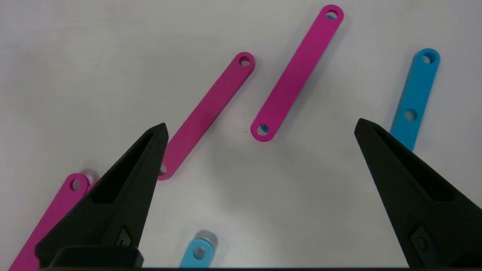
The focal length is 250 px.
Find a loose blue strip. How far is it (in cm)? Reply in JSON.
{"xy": [414, 99], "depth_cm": 19.2}
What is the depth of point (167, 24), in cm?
22.1
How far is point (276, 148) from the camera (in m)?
0.199
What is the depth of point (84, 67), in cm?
21.9
